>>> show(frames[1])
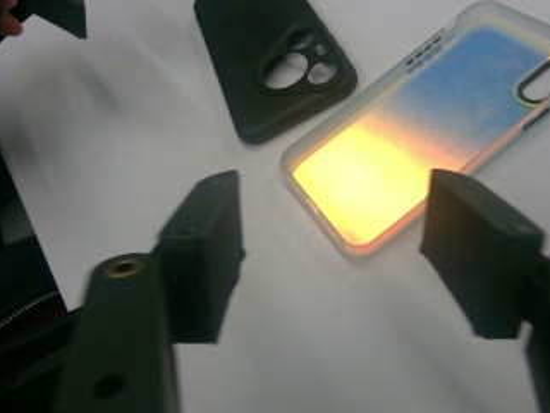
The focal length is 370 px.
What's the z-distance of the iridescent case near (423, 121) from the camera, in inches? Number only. 7.3
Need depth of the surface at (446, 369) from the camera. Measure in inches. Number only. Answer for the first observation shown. 5.4
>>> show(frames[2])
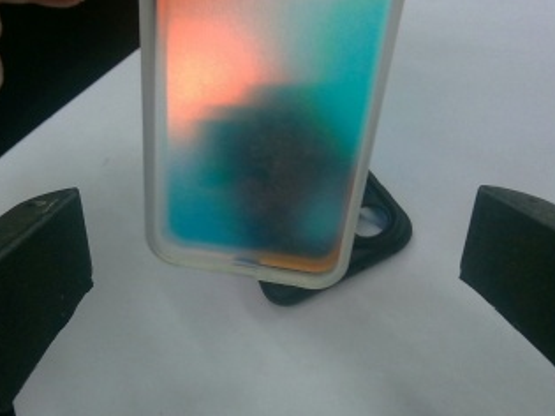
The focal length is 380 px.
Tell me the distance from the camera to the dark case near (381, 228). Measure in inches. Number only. 7.3
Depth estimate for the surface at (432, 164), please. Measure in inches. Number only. 8.1
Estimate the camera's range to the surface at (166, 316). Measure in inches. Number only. 8.0
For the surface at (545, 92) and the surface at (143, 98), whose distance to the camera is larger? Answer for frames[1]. surface at (143, 98)
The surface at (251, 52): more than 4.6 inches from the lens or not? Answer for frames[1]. Yes.
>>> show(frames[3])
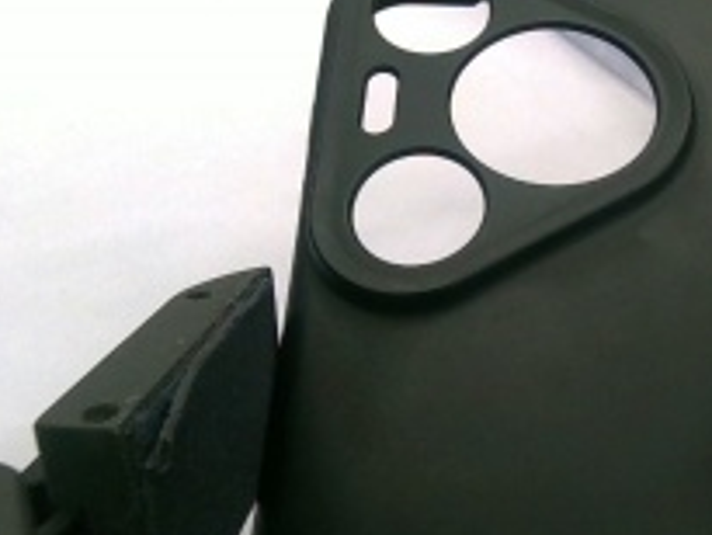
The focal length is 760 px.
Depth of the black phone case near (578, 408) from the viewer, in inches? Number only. 3.0
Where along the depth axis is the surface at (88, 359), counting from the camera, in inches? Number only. 8.1
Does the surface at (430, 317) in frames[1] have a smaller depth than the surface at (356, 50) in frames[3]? No.
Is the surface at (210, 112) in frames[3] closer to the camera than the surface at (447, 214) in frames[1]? No.
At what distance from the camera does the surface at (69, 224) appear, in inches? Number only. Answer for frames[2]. 3.1
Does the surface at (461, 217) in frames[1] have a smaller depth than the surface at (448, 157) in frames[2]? Yes.
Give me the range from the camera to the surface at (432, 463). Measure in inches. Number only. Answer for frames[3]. 3.0
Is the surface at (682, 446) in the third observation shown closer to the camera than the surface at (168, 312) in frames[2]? Yes.
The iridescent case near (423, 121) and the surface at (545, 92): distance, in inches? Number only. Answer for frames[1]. 2.3
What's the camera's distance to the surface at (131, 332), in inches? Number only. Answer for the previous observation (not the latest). 8.0
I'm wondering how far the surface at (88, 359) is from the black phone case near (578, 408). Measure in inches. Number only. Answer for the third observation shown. 6.2
